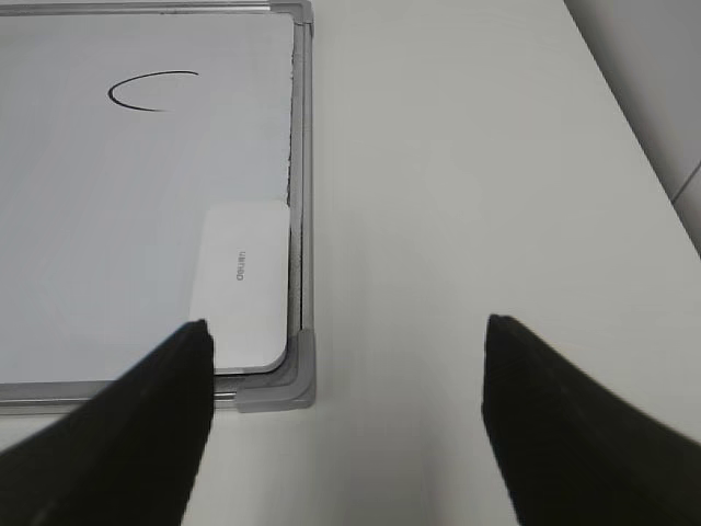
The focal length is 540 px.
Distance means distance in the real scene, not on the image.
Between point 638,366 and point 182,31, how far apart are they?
520mm

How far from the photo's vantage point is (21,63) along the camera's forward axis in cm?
53.1

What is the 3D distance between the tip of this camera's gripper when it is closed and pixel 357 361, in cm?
23.9

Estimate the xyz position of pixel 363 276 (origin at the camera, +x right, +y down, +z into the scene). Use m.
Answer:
(0.007, 0.025, 0.394)

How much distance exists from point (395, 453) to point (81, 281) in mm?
245

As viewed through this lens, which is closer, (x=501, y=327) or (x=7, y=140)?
(x=501, y=327)

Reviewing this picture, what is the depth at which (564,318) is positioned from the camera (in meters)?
0.376

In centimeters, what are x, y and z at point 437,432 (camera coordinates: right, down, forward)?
(5.1, 11.4, 32.7)

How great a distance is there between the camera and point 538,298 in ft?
1.263

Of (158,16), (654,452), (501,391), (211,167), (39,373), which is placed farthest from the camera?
(158,16)

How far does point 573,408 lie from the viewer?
8.2 centimetres

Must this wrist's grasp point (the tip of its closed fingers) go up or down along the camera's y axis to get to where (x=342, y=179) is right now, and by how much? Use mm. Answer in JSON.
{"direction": "up", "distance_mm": 80}

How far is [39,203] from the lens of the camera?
0.424 metres

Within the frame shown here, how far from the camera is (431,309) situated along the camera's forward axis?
1.241 feet

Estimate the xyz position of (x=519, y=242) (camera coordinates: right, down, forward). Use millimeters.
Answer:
(129, 0, 415)

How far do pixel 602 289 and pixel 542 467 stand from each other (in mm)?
333

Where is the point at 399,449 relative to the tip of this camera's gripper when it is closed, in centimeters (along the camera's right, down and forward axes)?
(2.9, 9.7, 19.9)

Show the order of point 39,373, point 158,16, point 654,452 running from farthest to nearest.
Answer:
point 158,16 → point 39,373 → point 654,452

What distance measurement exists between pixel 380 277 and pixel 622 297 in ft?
0.568

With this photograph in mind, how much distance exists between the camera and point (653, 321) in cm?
37.5

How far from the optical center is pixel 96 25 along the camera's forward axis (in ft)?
1.874

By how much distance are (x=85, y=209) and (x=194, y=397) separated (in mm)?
366

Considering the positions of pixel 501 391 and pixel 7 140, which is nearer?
pixel 501 391

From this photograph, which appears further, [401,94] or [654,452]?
[401,94]

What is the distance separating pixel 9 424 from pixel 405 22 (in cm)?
51.6

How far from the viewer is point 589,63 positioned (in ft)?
1.826

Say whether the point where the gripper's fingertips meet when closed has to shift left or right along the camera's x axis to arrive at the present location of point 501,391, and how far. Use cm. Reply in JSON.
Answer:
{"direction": "right", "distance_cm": 3.1}
